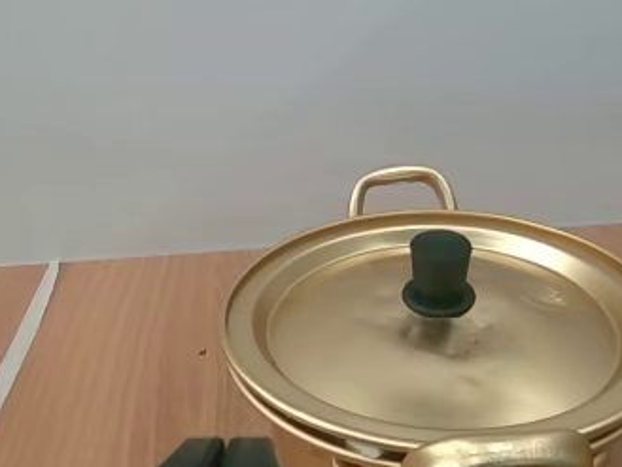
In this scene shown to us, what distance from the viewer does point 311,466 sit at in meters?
0.252

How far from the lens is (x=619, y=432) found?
223 mm

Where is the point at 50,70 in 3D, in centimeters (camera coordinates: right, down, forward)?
(-15.4, -9.6, 43.9)

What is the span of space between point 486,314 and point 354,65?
0.221 meters

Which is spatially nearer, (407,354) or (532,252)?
(407,354)

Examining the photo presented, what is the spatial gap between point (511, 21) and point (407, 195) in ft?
0.402

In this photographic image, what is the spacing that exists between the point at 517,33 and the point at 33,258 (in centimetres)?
34.1

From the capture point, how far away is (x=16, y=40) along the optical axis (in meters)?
0.430

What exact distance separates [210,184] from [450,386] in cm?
27.1

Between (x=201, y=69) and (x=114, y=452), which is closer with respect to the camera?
(x=114, y=452)

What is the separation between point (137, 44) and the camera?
1.428ft

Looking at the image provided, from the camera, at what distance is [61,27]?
42.9cm

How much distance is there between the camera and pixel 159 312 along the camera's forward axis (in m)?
0.431

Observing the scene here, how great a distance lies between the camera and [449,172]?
48.2cm

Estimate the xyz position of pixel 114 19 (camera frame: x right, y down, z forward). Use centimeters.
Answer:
(-11.3, -12.2, 42.9)

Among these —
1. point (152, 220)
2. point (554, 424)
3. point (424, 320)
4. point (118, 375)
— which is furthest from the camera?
point (152, 220)

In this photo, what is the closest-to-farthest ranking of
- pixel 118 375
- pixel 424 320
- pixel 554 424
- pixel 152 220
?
1. pixel 554 424
2. pixel 424 320
3. pixel 118 375
4. pixel 152 220

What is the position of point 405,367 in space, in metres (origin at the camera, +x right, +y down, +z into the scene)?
(0.033, 0.047, 0.255)

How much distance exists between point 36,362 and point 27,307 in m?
0.063

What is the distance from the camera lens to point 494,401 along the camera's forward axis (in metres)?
0.236

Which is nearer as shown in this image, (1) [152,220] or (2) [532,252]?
(2) [532,252]

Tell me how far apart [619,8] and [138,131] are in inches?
11.66

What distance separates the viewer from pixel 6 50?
17.02 inches
